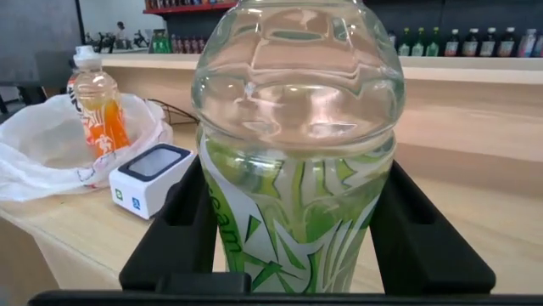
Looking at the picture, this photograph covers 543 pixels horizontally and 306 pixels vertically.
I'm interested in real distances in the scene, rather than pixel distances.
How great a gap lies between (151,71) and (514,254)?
949mm

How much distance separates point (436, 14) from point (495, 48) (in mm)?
408

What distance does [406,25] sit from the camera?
6.218 feet

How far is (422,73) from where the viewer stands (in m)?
0.481

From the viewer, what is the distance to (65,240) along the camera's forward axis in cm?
39.4

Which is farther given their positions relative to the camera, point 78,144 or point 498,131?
point 78,144

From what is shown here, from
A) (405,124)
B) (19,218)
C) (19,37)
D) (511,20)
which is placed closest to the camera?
(19,218)

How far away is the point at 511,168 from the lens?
474 millimetres

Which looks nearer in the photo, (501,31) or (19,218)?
(19,218)

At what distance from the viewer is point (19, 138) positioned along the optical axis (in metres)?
0.556

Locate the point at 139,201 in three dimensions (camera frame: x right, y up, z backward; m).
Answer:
(-0.187, -0.069, -0.397)

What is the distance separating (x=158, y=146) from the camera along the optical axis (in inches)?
18.95

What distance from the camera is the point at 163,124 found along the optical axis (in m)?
0.600

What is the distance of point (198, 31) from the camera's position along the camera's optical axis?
7.432ft

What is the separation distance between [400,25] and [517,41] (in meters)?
0.646

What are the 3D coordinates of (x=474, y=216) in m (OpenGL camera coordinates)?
(0.275, -0.085, -0.380)

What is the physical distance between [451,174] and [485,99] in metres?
0.153
